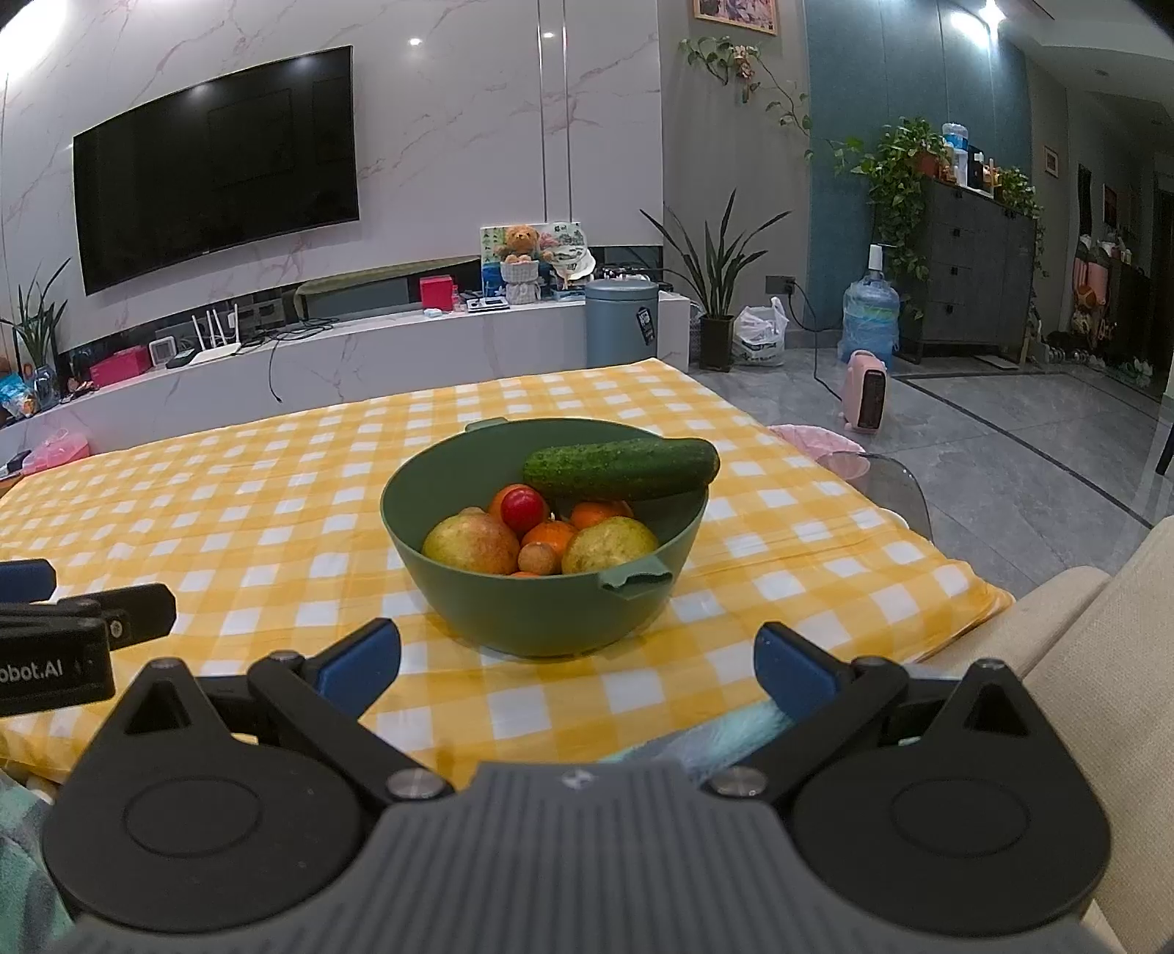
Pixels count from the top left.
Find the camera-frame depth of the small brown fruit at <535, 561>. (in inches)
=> 13.0 in
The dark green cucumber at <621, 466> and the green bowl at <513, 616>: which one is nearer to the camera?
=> The green bowl
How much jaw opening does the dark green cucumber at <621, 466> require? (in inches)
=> 1.4 in
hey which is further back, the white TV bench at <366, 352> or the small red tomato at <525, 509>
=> The white TV bench
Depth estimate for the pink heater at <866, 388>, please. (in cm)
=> 150.1 cm
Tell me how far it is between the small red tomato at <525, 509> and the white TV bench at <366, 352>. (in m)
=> 1.657 m
